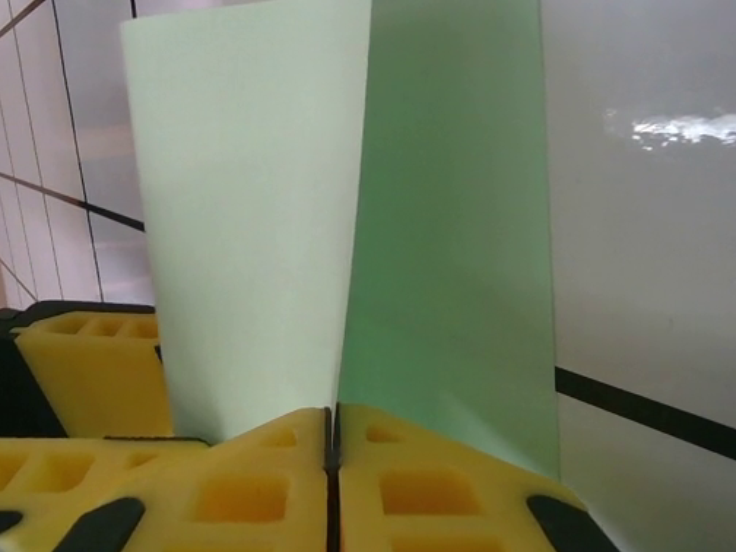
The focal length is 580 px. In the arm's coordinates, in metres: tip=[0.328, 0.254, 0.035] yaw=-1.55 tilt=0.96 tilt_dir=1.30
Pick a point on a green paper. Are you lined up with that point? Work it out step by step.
Green paper: at (449, 349)
Spot straight below the gripper: (434, 392)
Error right in the picture: about 0.003 m
Error up in the picture: about 0.010 m
Picture right, in the arm's axes = (cos(yaw), sin(yaw)) = (cos(-1.55), sin(-1.55)) = (0.021, -1.000)
Picture up, in the arm's axes = (-sin(yaw), cos(yaw)) = (1.000, 0.021)
Move = error right * picture right + error up * picture up = 0.003 * (0.021, -1.000) + 0.010 * (1.000, 0.021) = (0.010, -0.003) m
New position = tip + move = (0.328, 0.254) + (0.010, -0.003) = (0.338, 0.251) m
Length of the move = sqrt(0.010^2 + (-0.003)^2) = 0.010 m
Lined up (within 0.02 m)? 0.010 < 0.02, so yes
